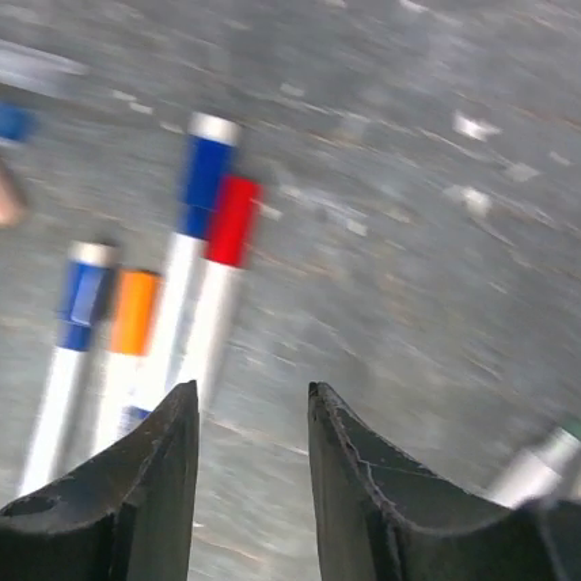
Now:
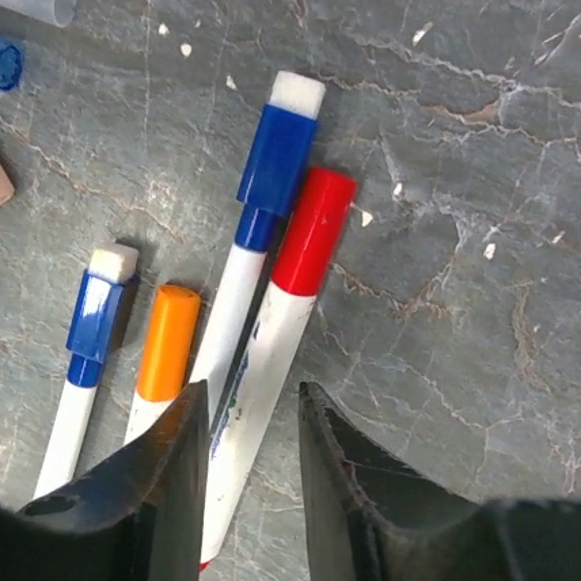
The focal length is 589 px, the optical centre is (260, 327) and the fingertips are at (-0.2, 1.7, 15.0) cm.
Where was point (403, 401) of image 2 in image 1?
[313, 345]
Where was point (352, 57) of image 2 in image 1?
[249, 106]
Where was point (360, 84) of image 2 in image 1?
[256, 123]
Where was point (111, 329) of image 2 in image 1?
[92, 302]
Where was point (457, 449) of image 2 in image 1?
[355, 378]
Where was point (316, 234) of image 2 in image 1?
[236, 223]
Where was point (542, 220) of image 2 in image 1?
[391, 205]
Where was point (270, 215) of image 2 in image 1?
[202, 210]
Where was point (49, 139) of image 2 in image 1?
[47, 174]
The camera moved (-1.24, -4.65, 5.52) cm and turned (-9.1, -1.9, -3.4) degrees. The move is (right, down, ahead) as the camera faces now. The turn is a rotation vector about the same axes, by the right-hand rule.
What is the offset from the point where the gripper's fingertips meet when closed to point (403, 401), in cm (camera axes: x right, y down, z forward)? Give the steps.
Same point in image 1: (313, 345)
Lens distortion: small
Corrected for the turn = (313, 345) rotated by (9.1, 1.9, 3.4) degrees = (335, 255)
Parallax in y = 255 − 401 = -146 px
Pixels from centre = 255 − 327 = -72 px
Depth = (focal length × move down − pixels from centre × move ahead) ÷ parallax = (589 × (-4.65) − (-72) × 5.52) ÷ (-146) = (-2738.85 − (-397.44)) ÷ (-146) = -2341.41 ÷ (-146) = 16.0 cm
Right of the camera = (x − centre x) × depth ÷ focal length = (403 − 260) × 16.0 ÷ 589 = 3.9 cm
Down from the camera = (y − centre y) × depth ÷ focal length = (401 − 327) × 16.0 ÷ 589 = 2.0 cm
Offset = (right, down, depth) − fingertips = (3.9, 2.0, 16.0) − (-0.2, 1.7, 15.0) = (4.1, 0.3, 1.0) cm
Between the fingers? maybe
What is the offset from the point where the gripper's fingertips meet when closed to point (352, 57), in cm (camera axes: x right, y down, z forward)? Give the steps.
Same point in image 1: (249, 106)
Lens distortion: small
Corrected for the turn = (249, 106) rotated by (9.1, 1.9, 3.4) degrees = (286, -8)
Parallax in x = 286 − 352 = -66 px
Pixels from centre = 286 − 260 = 26 px
Depth = (focal length × move right − pixels from centre × move ahead) ÷ parallax = (589 × (-1.24) − 26 × 5.52) ÷ (-66) = (-730.36 − 143.52) ÷ (-66) = -873.88 ÷ (-66) = 13.2 cm
Right of the camera = (x − centre x) × depth ÷ focal length = (352 − 260) × 13.2 ÷ 589 = 2.1 cm
Down from the camera = (y − centre y) × depth ÷ focal length = (57 − 327) × 13.2 ÷ 589 = -6.1 cm
Offset = (right, down, depth) − fingertips = (2.1, -6.1, 13.2) − (-0.2, 1.7, 15.0) = (2.3, -7.8, -1.8) cm
Between the fingers? no
